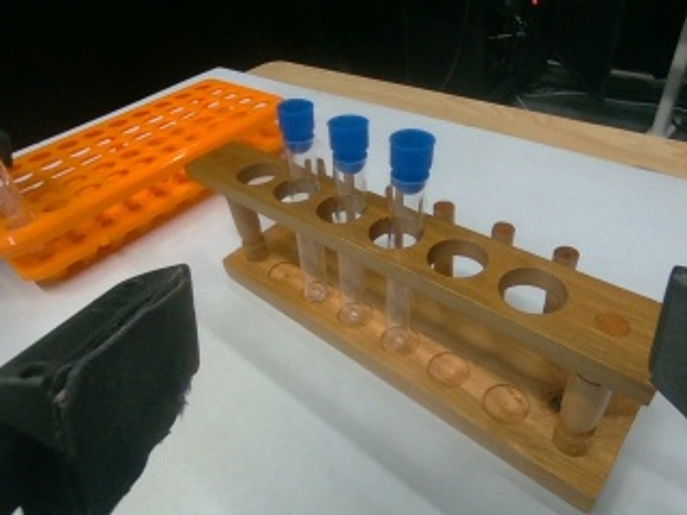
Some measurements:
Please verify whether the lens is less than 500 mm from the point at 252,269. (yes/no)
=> yes
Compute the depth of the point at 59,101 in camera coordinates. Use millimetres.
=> about 1046 mm
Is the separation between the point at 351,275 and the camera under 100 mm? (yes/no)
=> no
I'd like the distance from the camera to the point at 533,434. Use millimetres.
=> about 188 mm
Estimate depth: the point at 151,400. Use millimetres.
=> about 72 mm
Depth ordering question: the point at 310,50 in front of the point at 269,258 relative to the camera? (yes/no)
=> no
